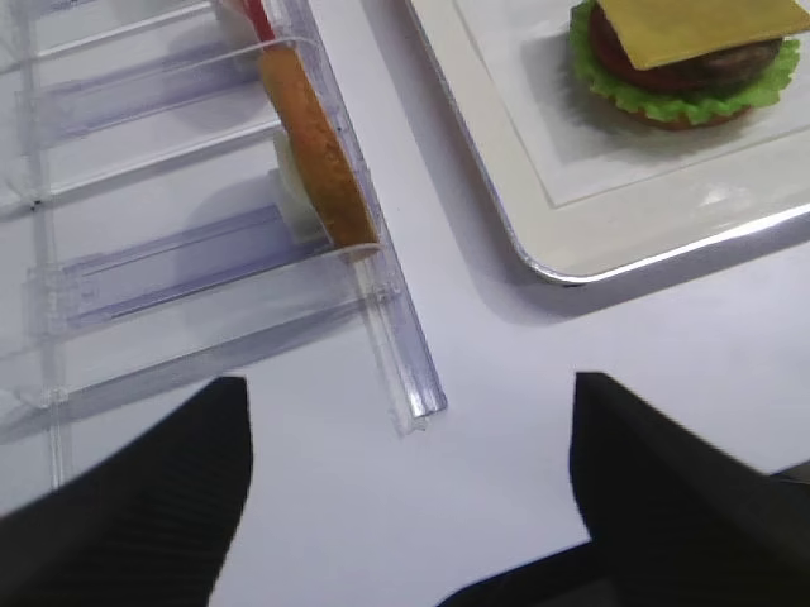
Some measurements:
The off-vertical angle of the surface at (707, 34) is 85 deg.
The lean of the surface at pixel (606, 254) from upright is 88 deg.
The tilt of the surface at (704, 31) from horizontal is 5 deg.
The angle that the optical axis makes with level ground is 68 deg.
